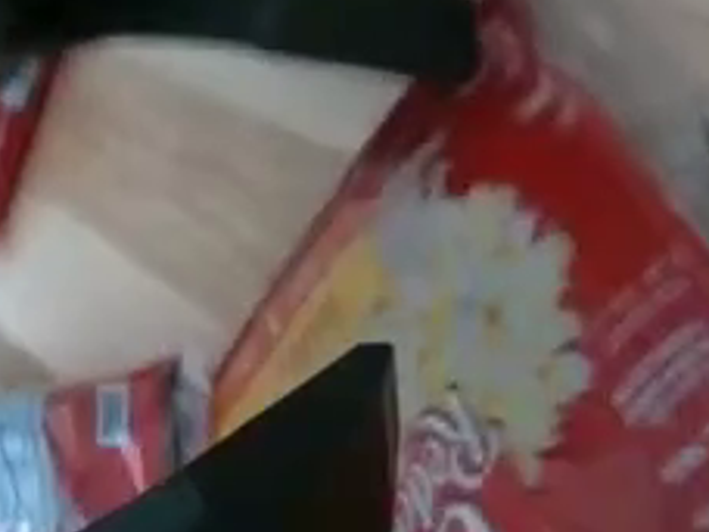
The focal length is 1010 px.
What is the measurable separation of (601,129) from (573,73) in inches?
0.55

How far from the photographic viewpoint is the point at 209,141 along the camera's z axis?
254 mm

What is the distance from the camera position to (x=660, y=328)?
15.1cm

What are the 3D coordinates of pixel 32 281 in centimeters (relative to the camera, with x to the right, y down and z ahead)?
(-9.9, 0.4, 33.1)

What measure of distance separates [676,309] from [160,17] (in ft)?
0.299

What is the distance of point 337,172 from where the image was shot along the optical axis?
0.218 meters

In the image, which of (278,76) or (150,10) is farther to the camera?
(278,76)

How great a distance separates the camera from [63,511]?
0.279 metres

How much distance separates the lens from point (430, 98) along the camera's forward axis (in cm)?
18.8

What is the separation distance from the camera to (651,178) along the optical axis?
6.10 inches

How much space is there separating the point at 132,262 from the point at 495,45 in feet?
0.466

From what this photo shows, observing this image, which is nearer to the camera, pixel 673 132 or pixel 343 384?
pixel 343 384

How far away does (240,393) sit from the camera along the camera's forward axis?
0.234 metres

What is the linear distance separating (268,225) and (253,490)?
6.49 inches

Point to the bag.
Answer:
(545,384)

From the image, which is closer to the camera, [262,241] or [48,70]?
[262,241]

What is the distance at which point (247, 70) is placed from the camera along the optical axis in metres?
0.241

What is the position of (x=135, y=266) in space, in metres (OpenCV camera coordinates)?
(-0.058, 0.000, 0.283)
